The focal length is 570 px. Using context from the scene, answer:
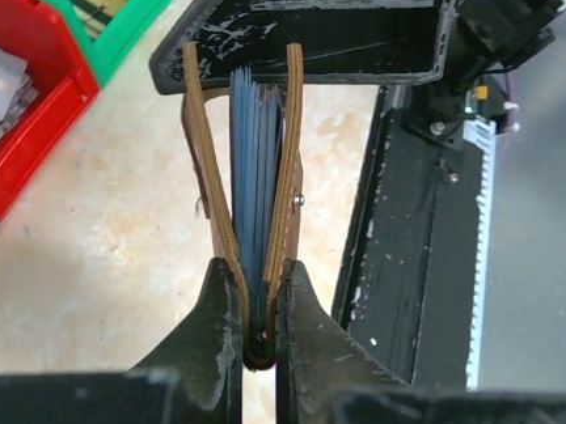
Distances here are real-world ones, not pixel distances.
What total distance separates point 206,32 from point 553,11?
1.417 feet

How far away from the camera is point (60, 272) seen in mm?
367

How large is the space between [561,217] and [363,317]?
0.292 meters

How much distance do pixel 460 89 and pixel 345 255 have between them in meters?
0.234

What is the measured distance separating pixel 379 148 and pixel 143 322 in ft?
0.922

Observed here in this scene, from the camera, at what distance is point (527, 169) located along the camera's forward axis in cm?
62.2

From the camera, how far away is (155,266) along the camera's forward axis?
39.8 centimetres

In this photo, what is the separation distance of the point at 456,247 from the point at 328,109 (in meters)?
0.175

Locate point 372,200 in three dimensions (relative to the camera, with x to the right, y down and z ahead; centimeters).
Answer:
(8.0, -1.0, 51.3)

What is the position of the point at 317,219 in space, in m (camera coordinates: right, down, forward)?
(0.028, 0.006, 0.478)

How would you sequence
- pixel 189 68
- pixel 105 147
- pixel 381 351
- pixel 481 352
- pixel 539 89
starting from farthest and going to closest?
pixel 539 89, pixel 481 352, pixel 381 351, pixel 105 147, pixel 189 68

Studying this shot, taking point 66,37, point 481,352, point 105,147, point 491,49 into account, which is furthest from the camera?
point 491,49

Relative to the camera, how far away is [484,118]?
2.051 feet

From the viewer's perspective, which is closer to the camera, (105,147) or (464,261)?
(105,147)

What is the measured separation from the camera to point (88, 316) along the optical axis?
1.197ft

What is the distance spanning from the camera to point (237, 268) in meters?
0.120

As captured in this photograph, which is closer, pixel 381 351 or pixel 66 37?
pixel 66 37

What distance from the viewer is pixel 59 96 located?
364 millimetres

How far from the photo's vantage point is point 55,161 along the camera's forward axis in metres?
0.393

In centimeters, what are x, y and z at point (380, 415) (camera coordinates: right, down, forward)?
(0.6, 1.3, 3.7)

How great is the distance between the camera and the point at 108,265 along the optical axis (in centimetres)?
38.3

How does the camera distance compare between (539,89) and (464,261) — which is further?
(539,89)

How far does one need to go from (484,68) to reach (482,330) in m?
0.255
